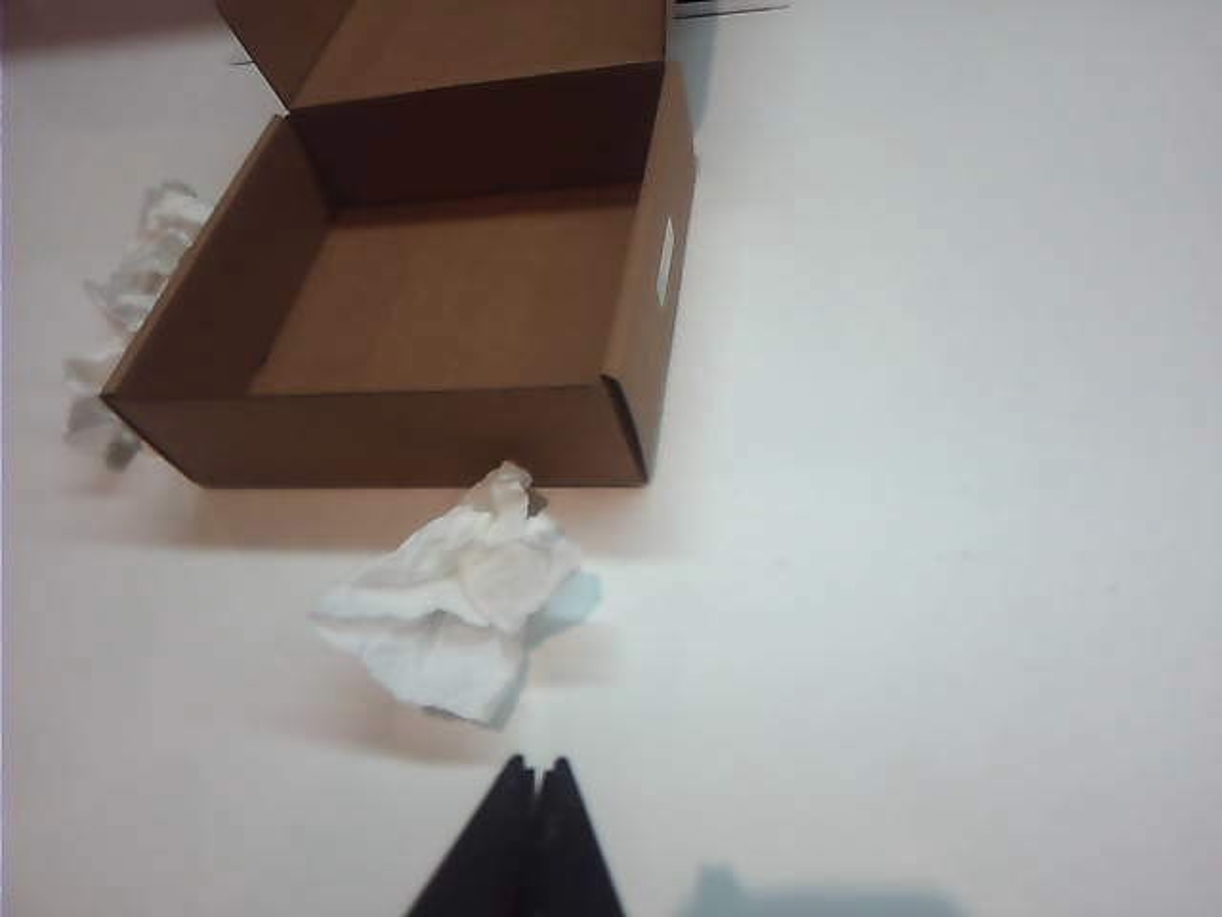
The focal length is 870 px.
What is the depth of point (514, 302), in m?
0.398
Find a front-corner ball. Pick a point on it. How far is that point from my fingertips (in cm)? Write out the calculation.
Where the fingertips would meet: pixel (540, 794), depth ≈ 9.6 cm
Front-corner ball: pixel (459, 602), depth ≈ 29.0 cm
Forward = object depth - fingertip depth = 29.0 - 9.6 = 19.4 cm
Right of the fingertips ≈ -4.6 cm
Down from the fingertips ≈ 1.2 cm
Distance = sqrt(forward^2 + right^2 + down^2) = sqrt(19.4^2 + (-4.6)^2 + 1.2^2) = 20.0 cm
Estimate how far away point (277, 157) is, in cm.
42.6
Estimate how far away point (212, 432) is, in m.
0.336
